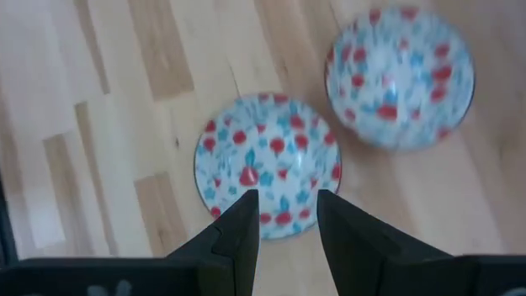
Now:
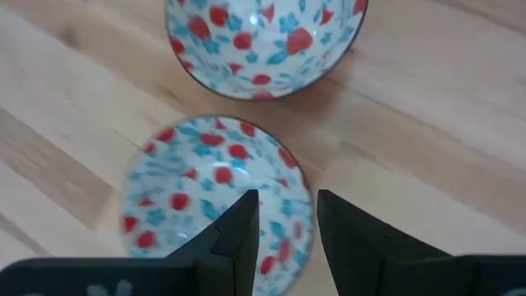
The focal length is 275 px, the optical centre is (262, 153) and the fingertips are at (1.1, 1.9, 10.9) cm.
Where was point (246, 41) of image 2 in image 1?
[359, 82]
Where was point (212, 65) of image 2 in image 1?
[334, 80]
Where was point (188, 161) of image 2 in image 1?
[267, 120]
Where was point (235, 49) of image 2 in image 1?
[350, 81]
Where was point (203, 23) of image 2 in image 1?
[349, 51]
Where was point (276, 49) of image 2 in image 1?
[371, 104]
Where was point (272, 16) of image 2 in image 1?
[385, 84]
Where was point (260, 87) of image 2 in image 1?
[348, 118]
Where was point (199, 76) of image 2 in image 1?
[328, 84]
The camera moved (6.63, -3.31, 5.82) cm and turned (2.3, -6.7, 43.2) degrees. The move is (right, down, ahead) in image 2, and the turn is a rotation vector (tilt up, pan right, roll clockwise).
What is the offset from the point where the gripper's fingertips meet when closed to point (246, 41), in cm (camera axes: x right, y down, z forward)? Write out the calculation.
In image 1: (359, 82)
Lens distortion: small
Corrected for the turn = (359, 82) rotated by (-2.3, 6.7, -43.2) degrees = (318, 31)
Disparity in x = 318 - 246 = 72 px
Pixels from centre = 318 - 262 = 56 px
Depth = (focal length * move right - pixels from centre * move ahead) / disparity = (275 * 6.63 - 56 * 5.82) / 72 = (1823.25 - 325.92) / 72 = 1497.33 / 72 = 20.8 cm
Right of the camera = (x - centre x) * depth / focal length = (246 - 262) * 20.8 / 275 = -1.2 cm
Down from the camera = (y - centre y) * depth / focal length = (41 - 153) * 20.8 / 275 = -8.5 cm
From the fingertips = (right, down, depth) - fingertips = (-1.2, -8.5, 20.8) - (1.1, 1.9, 10.9) = (-2.3, -10.4, 9.9) cm
Between the fingers? no
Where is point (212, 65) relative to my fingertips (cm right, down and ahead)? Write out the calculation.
In image 1: (334, 80)
Lens distortion: small
Corrected for the turn = (334, 80) rotated by (-2.3, 6.7, -43.2) degrees = (298, 48)
Disparity in x = 298 - 212 = 86 px
Pixels from centre = 298 - 262 = 36 px
Depth = (focal length * move right - pixels from centre * move ahead) / disparity = (275 * 6.63 - 36 * 5.82) / 86 = (1823.25 - 209.52) / 86 = 1613.73 / 86 = 18.8 cm
Right of the camera = (x - centre x) * depth / focal length = (212 - 262) * 18.8 / 275 = -3.4 cm
Down from the camera = (y - centre y) * depth / focal length = (65 - 153) * 18.8 / 275 = -6.0 cm
From the fingertips = (right, down, depth) - fingertips = (-3.4, -6.0, 18.8) - (1.1, 1.9, 10.9) = (-4.5, -7.9, 7.9) cm
Between the fingers? no
